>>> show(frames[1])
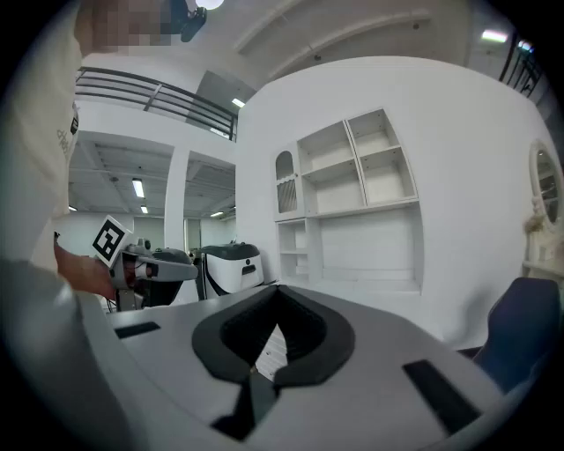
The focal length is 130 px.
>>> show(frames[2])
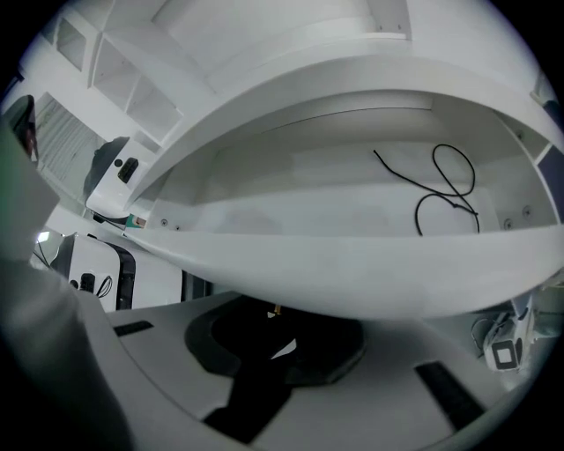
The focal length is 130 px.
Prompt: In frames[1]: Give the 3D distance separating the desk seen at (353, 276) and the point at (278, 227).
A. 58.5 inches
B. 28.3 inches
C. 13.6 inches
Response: B

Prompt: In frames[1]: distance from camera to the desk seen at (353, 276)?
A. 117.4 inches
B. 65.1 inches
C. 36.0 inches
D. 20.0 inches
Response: C

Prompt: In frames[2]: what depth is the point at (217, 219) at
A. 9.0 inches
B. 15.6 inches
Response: A

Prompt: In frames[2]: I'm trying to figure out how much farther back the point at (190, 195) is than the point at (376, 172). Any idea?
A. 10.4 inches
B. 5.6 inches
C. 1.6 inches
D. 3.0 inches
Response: B

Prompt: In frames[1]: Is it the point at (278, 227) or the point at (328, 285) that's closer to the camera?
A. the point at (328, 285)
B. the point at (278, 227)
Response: A

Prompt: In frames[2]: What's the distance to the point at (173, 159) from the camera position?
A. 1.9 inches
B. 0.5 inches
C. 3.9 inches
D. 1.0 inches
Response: C

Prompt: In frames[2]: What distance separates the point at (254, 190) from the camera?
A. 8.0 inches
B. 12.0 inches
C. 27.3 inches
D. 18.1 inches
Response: A

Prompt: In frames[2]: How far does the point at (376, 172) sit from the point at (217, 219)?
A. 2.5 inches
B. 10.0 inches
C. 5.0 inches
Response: B

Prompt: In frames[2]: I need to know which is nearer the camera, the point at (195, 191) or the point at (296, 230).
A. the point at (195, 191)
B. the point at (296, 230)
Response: B

